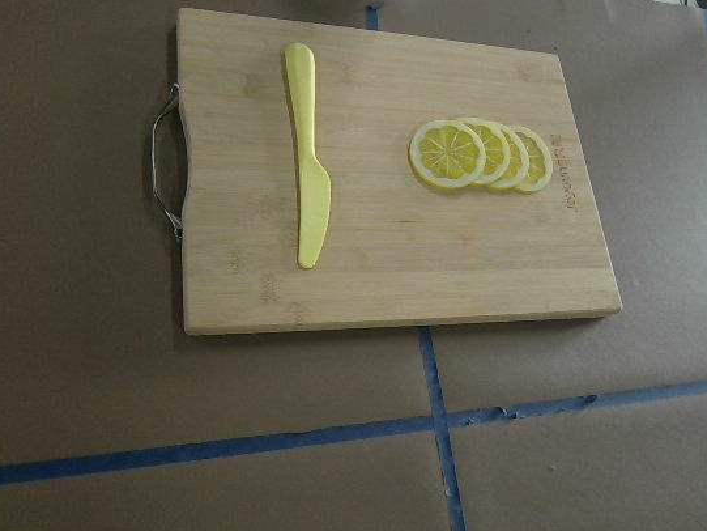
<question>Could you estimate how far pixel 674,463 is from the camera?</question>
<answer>About 464 mm.</answer>
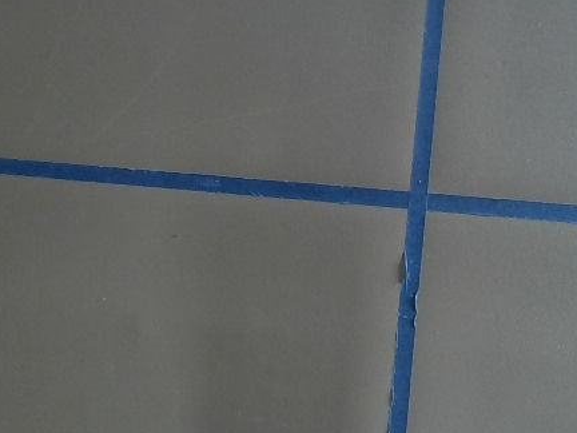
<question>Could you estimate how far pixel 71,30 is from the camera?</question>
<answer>About 385 mm.</answer>
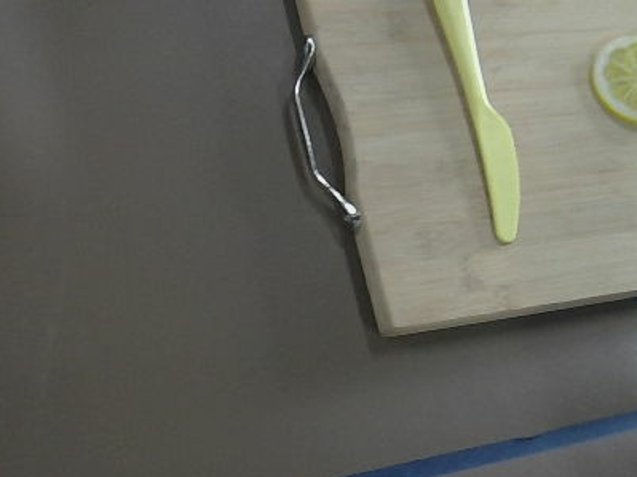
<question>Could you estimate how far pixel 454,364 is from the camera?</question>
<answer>About 399 mm.</answer>
